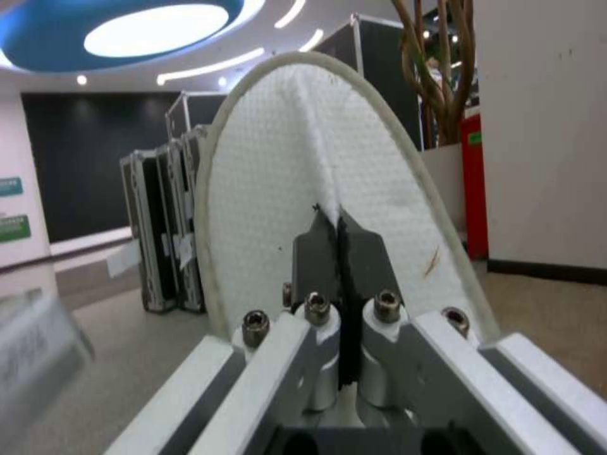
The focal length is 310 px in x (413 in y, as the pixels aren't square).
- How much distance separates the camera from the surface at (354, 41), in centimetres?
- 241.6 cm
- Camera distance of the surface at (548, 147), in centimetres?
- 126.5 cm
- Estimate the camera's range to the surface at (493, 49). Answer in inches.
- 54.2 in
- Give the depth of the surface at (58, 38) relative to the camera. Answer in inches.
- 192.3 in
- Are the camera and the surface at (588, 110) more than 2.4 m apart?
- No
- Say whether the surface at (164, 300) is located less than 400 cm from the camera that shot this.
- Yes
